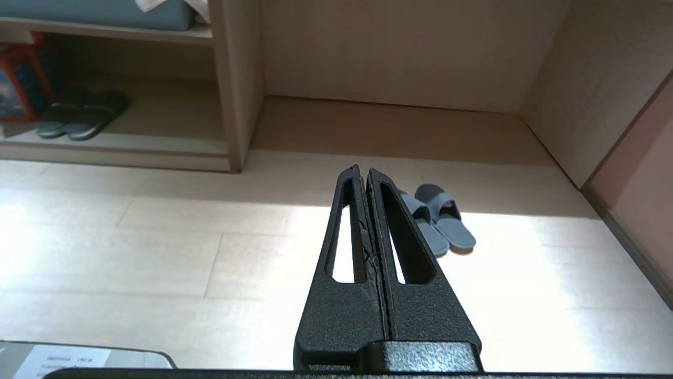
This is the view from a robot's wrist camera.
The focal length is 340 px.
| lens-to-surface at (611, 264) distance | 96.6 centimeters |
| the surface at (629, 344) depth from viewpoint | 79.1 centimeters |
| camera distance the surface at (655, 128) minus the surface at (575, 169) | -26.4 centimeters |
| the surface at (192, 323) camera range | 73.9 centimeters |
